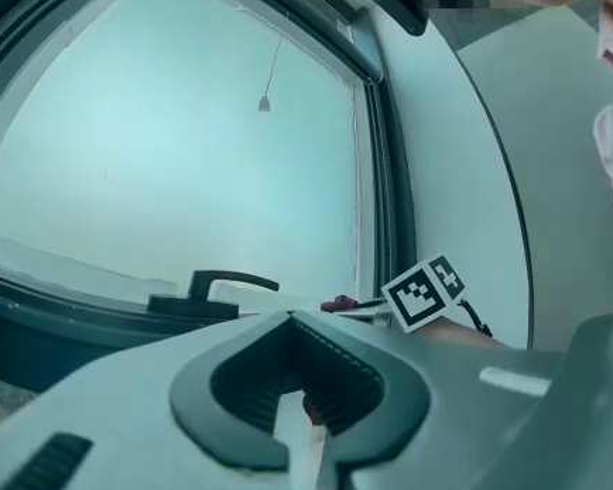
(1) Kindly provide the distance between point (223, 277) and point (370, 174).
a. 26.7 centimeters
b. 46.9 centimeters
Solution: b.
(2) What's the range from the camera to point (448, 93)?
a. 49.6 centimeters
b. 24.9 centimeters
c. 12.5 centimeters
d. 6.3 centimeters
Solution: a.
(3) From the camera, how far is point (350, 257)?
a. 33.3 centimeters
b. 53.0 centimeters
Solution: b.
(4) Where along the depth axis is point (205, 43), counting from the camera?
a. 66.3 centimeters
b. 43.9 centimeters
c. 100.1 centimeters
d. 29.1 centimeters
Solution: d.
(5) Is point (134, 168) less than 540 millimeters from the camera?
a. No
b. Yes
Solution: b.
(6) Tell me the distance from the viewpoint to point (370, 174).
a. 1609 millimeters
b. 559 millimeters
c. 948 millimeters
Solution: b.
